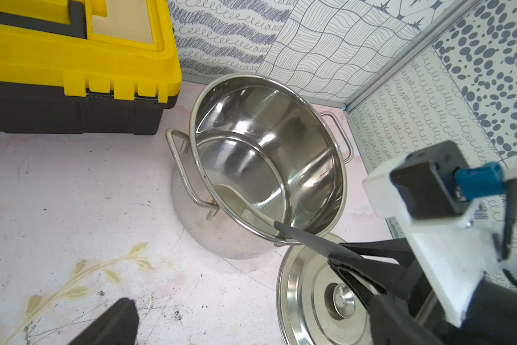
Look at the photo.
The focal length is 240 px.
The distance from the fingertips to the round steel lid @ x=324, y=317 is 0.435 metres.
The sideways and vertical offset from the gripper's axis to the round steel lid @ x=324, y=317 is 0.134 metres to the right and 0.345 metres down.
